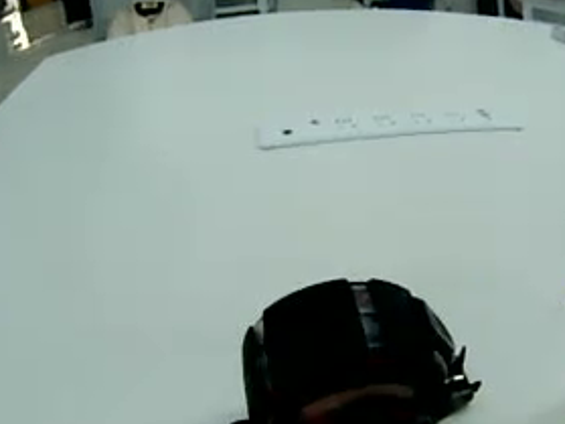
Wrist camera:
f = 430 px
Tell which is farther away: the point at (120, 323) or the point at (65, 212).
The point at (65, 212).

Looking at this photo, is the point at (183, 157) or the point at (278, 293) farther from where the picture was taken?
The point at (183, 157).

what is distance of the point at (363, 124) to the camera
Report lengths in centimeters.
43.6 centimetres.

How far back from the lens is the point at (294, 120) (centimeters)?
45.3 centimetres.

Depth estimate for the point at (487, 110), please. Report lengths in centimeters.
46.6 centimetres.

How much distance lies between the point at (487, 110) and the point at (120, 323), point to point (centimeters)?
45.0 centimetres.

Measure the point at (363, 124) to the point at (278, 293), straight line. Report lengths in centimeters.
23.5 centimetres.

